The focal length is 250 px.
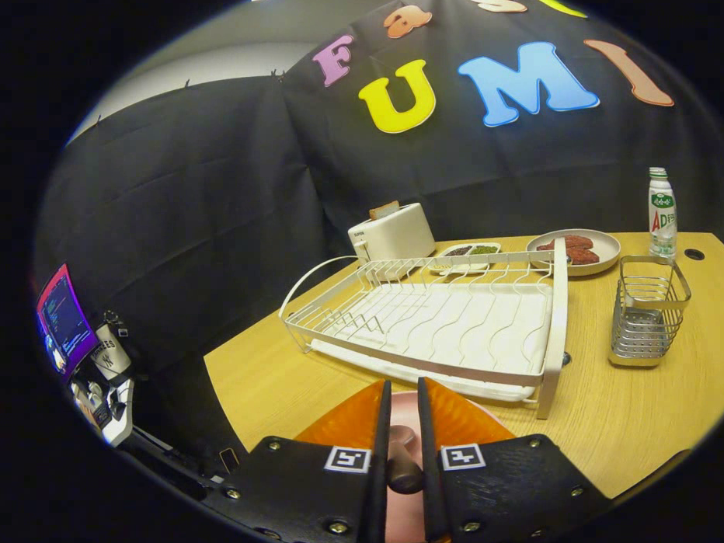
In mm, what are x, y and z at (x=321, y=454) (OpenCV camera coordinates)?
(-17, 69, 63)

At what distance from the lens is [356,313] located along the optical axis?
0.52 m

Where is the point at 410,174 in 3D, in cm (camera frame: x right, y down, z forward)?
(15.1, -37.6, 78.8)

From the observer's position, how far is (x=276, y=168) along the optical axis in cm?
100.4

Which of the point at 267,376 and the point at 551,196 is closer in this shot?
the point at 267,376

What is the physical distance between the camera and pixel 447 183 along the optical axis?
712 millimetres

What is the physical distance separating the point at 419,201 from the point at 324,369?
0.68 meters

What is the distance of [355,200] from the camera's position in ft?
3.34

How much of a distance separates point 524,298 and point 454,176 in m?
0.51

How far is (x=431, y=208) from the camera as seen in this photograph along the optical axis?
798mm

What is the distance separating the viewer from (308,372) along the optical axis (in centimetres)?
37.2

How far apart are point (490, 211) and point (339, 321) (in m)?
0.54

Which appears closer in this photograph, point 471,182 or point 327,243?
point 471,182

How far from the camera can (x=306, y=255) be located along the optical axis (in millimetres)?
1142

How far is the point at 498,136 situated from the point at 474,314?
1.835 ft

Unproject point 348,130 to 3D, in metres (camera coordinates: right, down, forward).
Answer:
(-0.080, -0.639, 0.871)

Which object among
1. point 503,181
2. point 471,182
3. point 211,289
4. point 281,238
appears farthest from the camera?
point 281,238

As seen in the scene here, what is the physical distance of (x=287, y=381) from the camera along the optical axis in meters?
0.36

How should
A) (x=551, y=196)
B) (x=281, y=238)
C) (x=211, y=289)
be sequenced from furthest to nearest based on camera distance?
(x=281, y=238) > (x=211, y=289) > (x=551, y=196)

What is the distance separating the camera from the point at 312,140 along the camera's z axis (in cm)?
102.0

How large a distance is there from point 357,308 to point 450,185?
1.682 feet

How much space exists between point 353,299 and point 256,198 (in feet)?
2.34

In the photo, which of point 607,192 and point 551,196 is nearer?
point 607,192
